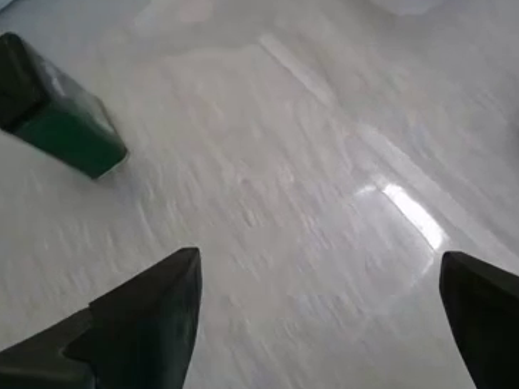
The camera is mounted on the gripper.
Does the dark tin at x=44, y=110 lie left or right of the jaws? Answer in a sentence.
To reach the dark tin, the hand has to go left.
what's the forward distance to the dark tin from the fingertips along the approach axis
Answer in a sentence.
In the pointing direction, the distance still to close between the jaws and the dark tin is 13.7 centimeters.
